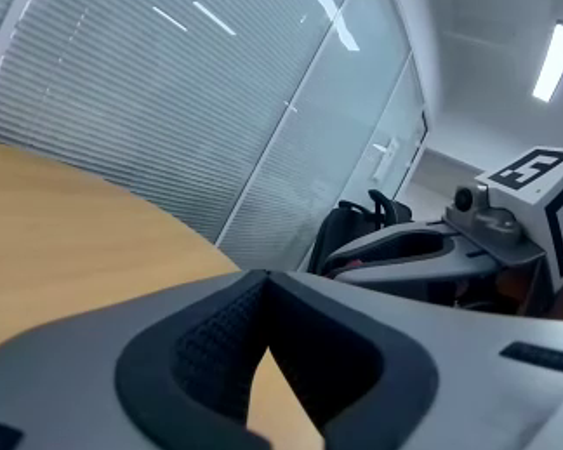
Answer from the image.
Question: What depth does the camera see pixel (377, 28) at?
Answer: 4.4 feet.

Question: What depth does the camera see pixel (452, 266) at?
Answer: 0.5 feet.

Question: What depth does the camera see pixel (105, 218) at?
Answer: 1.9 feet.

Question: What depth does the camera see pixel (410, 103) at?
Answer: 7.9 feet.

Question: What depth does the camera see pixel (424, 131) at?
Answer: 11.6 feet.

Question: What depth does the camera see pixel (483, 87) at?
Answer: 10.3 feet.

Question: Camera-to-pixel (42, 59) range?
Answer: 1.5 feet.

